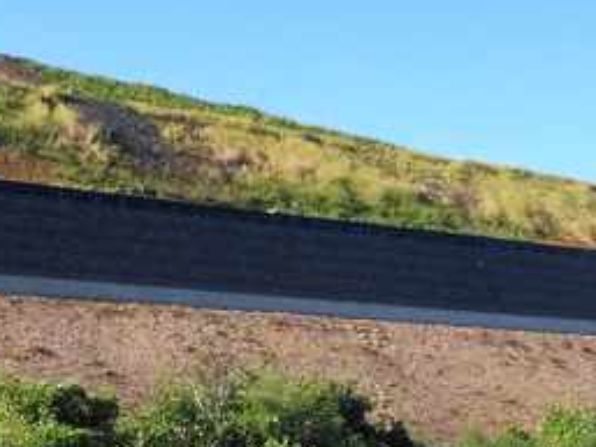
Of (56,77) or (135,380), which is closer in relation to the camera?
(135,380)

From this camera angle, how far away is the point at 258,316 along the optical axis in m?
38.5

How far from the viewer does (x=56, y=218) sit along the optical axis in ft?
127

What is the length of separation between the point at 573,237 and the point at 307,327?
23988 mm

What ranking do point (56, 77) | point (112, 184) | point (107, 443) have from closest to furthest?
point (107, 443)
point (112, 184)
point (56, 77)

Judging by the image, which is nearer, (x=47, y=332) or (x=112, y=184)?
(x=47, y=332)

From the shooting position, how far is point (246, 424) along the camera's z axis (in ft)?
74.7

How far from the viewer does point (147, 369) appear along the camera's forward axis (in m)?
33.0

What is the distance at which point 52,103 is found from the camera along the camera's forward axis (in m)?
57.0

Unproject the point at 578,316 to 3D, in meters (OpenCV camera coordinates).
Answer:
(7.94, 2.62, 47.35)

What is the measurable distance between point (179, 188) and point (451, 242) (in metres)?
10.9

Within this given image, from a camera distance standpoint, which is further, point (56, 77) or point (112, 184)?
point (56, 77)

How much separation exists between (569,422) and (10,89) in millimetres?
35128

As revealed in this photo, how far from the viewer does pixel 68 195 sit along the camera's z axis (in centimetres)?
3904

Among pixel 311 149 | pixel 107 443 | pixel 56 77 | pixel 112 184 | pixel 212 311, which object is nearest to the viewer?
pixel 107 443

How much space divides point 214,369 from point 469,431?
5.39m

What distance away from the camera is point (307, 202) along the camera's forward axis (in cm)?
5501

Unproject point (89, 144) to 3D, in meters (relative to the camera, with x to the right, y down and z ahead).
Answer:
(-6.72, -2.54, 54.30)

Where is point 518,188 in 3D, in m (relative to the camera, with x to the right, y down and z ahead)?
(8.44, -1.33, 64.20)

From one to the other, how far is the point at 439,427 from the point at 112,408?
1373 cm

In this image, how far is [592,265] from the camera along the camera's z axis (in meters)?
48.7

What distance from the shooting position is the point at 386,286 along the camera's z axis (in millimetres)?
43517

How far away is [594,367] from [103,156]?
18.5 meters
